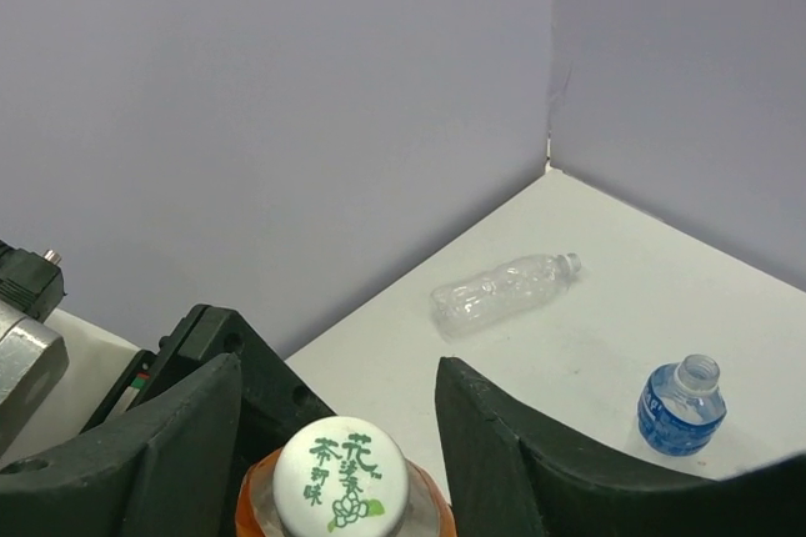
<question>For someone facing the lens head-on, which arm, right or left, could reach the small blue-labelled bottle at 680,403 without crossing their body?</question>
<answer>left</answer>
<question>When swapping the small blue-labelled bottle at 680,403 and the cap at 341,477, which object travels toward the left of the frame: the cap at 341,477 or the small blue-labelled bottle at 680,403?</question>
<answer>the small blue-labelled bottle</answer>
